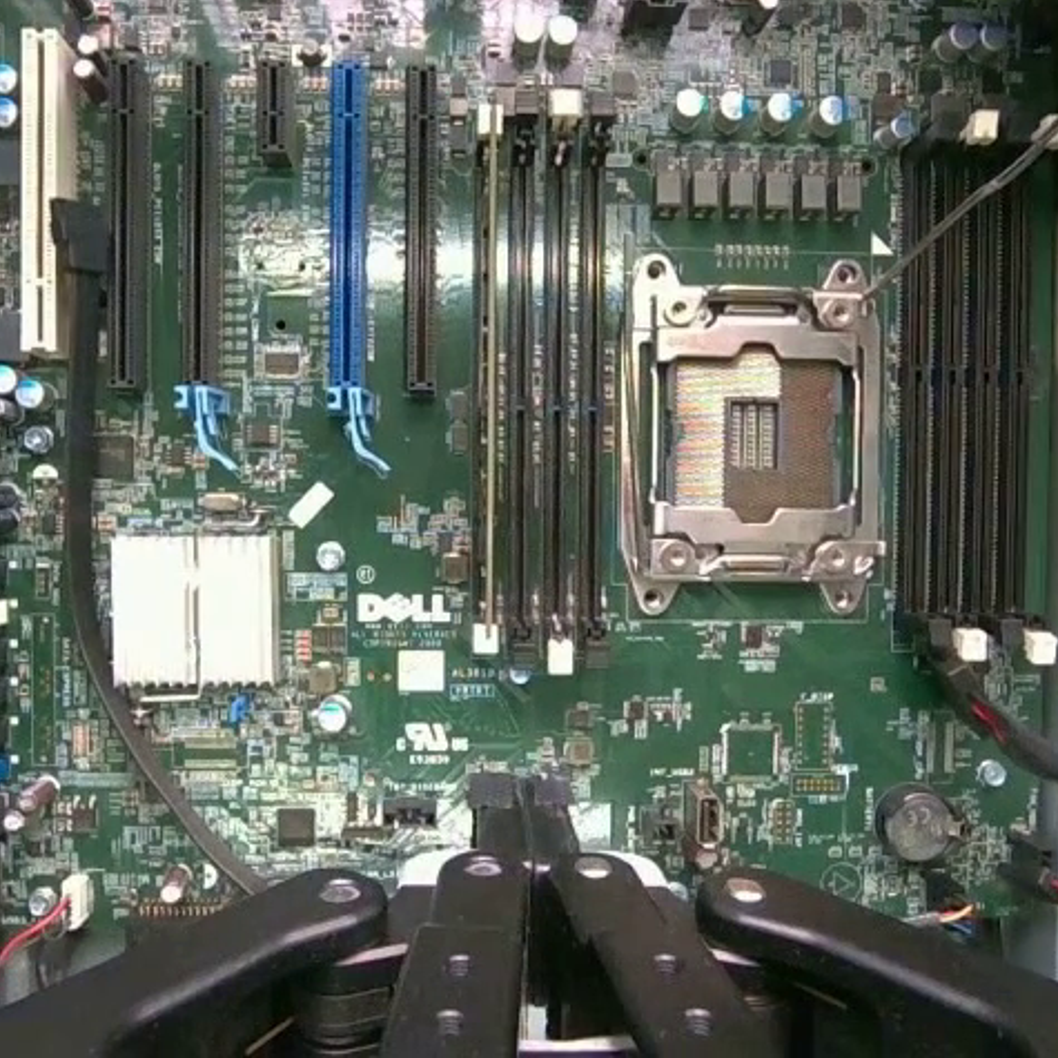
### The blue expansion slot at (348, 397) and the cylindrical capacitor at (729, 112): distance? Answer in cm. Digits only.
13.4

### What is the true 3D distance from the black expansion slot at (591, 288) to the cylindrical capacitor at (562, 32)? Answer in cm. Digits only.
7.1

